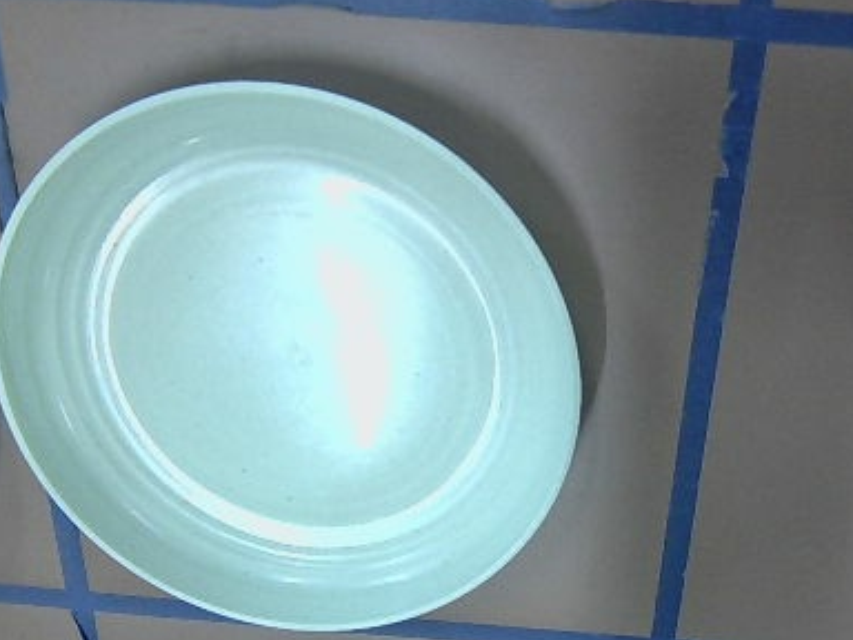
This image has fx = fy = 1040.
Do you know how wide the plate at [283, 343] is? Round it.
19 cm
